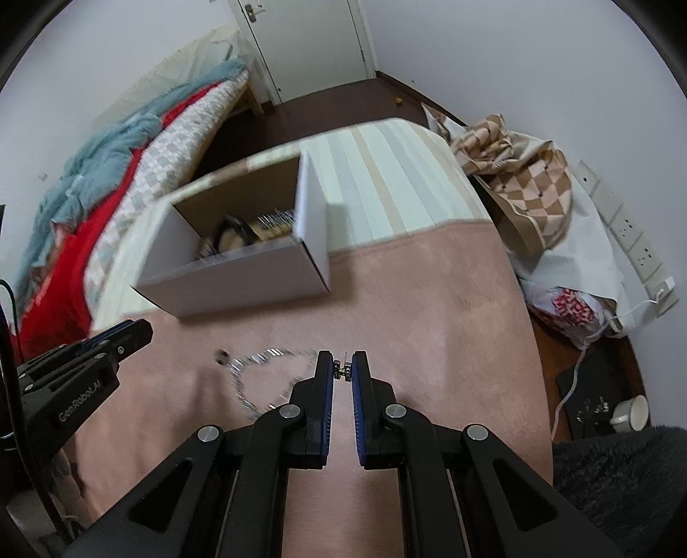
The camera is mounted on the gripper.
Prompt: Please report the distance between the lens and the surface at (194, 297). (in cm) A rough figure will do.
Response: 22 cm

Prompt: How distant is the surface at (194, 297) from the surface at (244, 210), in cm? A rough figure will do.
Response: 12 cm

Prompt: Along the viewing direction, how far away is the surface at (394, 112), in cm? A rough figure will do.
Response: 131 cm

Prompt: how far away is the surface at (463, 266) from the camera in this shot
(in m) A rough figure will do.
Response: 0.21 m

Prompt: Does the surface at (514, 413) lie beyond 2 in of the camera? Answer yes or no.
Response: yes

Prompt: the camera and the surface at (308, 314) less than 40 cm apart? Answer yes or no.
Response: yes

